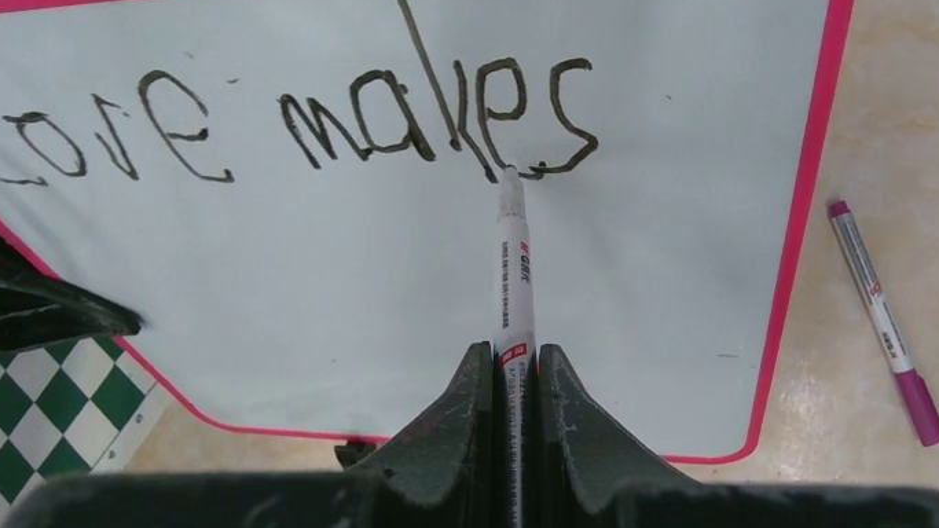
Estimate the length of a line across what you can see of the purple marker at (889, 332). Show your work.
True span ≈ 14.2 cm
Endpoints: (835, 201), (936, 445)
Span in the image = √((936 - 835)² + (445 - 201)²) = 264 px
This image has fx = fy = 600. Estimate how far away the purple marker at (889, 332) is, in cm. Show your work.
Distance = focal length × true span / span in the image = 600 × 14.2 / 264 = 32.3 cm
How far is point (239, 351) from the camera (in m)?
0.33
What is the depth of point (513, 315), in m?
0.14
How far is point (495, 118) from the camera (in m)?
0.20
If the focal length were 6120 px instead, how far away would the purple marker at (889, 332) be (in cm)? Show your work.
Distance = focal length × true span / span in the image = 6120 × 14.2 / 264 = 329.2 cm
